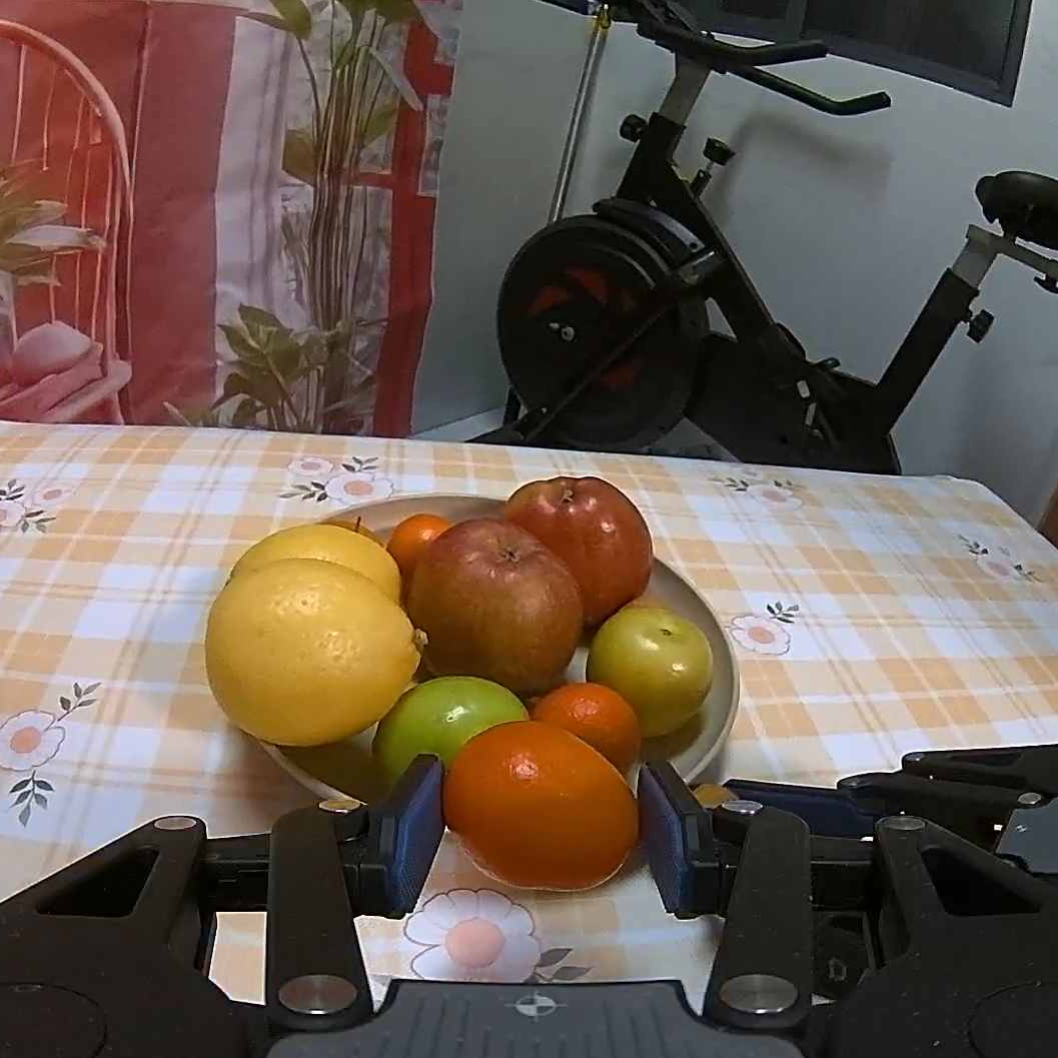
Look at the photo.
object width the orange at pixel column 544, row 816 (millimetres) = 40
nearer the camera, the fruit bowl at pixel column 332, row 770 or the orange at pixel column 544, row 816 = orange
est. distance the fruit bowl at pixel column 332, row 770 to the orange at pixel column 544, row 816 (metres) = 0.104
